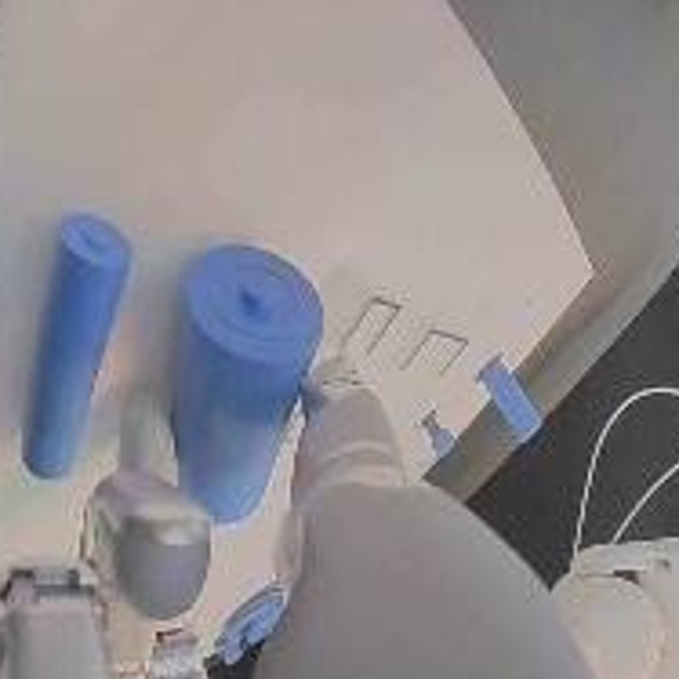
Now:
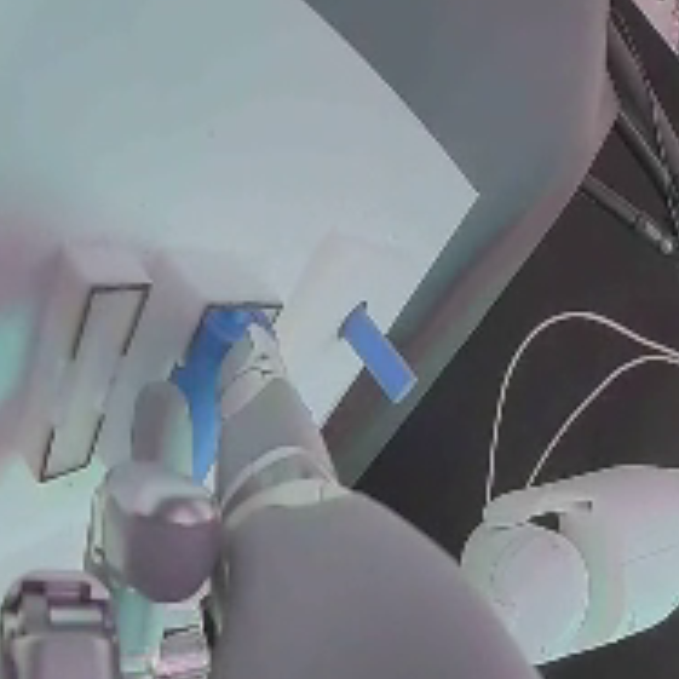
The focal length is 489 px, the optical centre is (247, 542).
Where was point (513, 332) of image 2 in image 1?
[607, 400]
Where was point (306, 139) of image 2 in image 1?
[497, 214]
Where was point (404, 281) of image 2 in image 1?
[528, 338]
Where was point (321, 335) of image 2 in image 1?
[466, 378]
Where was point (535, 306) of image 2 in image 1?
[628, 379]
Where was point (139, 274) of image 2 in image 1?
[391, 291]
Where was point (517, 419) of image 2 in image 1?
[606, 480]
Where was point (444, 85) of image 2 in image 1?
[586, 181]
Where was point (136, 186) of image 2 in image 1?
[399, 228]
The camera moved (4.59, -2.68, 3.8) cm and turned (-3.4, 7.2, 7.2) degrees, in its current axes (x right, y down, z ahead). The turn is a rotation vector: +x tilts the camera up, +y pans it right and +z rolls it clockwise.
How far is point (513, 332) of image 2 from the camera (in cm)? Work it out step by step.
Same point in image 1: (607, 400)
Lens distortion: too large to triangulate
Estimated depth ~ 61.5 cm
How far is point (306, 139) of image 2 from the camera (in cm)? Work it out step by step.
Same point in image 1: (497, 214)
Lens distortion: too large to triangulate
Estimated depth ~ 12.8 cm
